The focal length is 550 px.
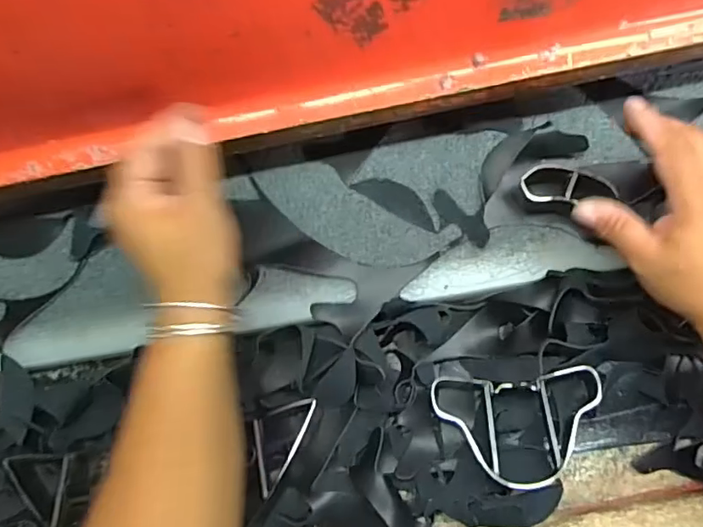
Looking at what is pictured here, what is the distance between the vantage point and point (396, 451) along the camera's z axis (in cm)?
44.1

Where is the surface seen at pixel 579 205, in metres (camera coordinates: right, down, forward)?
(0.157, -0.039, 0.369)

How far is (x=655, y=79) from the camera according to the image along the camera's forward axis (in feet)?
1.540

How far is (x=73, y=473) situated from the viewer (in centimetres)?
45.4

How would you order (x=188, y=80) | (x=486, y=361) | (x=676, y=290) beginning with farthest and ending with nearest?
(x=486, y=361) → (x=188, y=80) → (x=676, y=290)

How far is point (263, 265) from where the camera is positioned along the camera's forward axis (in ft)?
1.558

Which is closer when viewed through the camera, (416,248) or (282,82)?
(282,82)

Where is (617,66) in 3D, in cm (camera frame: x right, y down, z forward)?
(20.0, -14.6, 41.2)

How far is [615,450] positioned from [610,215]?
199mm

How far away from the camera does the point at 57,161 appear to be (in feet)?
1.472

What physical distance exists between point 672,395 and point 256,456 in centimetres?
34.3

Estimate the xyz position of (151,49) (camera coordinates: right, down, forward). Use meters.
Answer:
(-0.125, -0.133, 0.373)

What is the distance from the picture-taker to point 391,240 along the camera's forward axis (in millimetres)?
471

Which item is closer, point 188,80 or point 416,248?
point 188,80

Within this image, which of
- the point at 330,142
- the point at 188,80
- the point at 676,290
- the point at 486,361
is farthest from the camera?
the point at 330,142

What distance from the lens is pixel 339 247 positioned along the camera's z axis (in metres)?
0.475

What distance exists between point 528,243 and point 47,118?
0.375 m

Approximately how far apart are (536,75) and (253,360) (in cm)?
31.7

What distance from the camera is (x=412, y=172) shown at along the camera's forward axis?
18.95 inches

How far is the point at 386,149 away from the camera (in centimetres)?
49.0

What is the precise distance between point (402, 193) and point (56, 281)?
311 millimetres

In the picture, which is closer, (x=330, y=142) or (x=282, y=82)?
(x=282, y=82)

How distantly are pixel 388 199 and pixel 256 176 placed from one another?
11.9 centimetres
